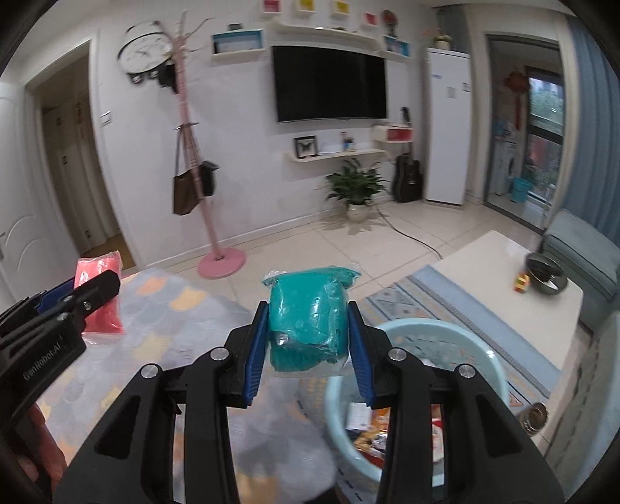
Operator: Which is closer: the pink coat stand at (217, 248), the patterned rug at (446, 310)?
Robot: The patterned rug.
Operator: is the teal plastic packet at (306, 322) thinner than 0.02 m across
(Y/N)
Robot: N
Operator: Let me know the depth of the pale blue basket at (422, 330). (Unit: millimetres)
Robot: 349 mm or so.
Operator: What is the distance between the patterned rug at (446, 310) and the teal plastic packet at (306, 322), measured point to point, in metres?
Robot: Estimated: 0.736 m.
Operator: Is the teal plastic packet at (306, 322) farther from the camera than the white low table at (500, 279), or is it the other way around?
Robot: The white low table, I'd say.
